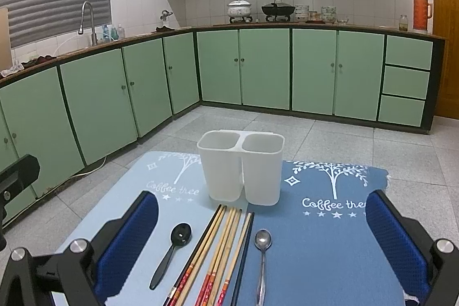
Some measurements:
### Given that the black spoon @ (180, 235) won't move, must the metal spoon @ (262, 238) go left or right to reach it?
left

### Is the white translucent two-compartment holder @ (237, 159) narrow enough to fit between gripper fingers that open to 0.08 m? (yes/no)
no

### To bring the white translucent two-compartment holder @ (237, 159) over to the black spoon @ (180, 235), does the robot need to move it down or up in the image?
down

